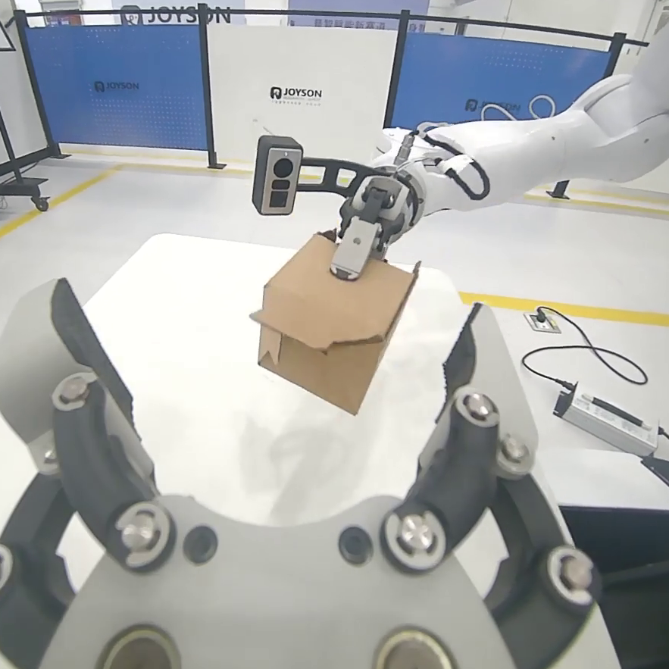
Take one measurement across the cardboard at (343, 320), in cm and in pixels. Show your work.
True span: about 8.2 cm
Edges: (266, 285), (389, 341)
Span in the image = sqrt((389 - 266)^2 + (341 - 285)^2) = 135 px
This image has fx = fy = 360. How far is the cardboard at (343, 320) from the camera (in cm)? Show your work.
Distance = focal length * true span / span in the image = 360 * 8.2 / 135 = 21.9 cm
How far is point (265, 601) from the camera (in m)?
0.053
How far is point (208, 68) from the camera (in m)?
2.778
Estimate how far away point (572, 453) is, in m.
0.668
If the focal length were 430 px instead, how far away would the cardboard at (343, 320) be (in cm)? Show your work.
Distance = focal length * true span / span in the image = 430 * 8.2 / 135 = 26.1 cm
